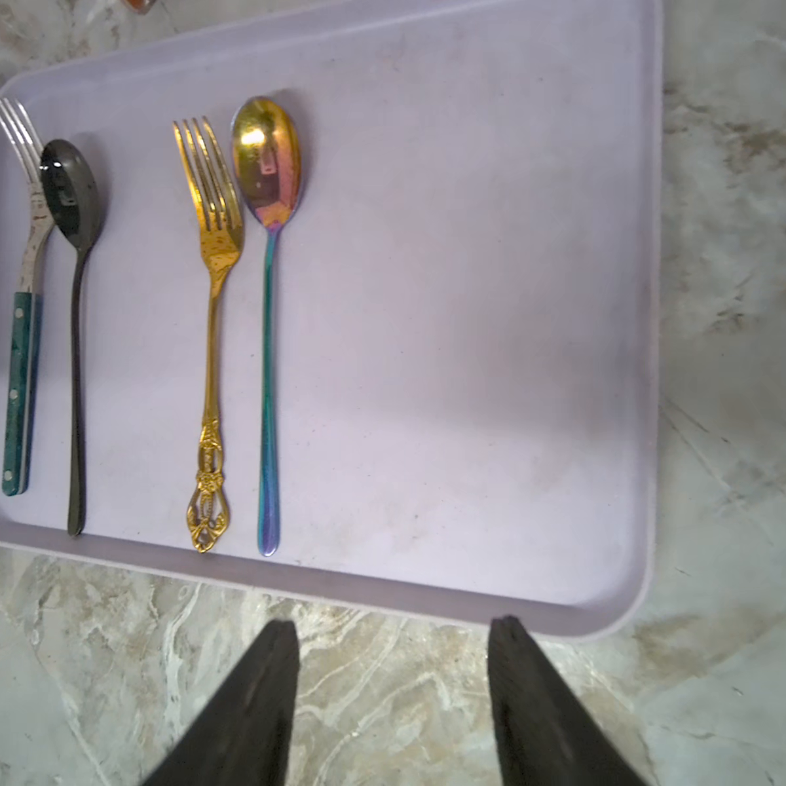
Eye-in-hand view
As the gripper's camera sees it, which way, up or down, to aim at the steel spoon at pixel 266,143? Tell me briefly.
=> Looks like up.
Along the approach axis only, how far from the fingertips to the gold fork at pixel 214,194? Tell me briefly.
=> Approx. 185 mm.
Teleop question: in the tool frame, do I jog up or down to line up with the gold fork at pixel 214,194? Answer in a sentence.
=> Move the gripper up.
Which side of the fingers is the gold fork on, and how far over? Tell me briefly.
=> Looks like 96 mm to the left.
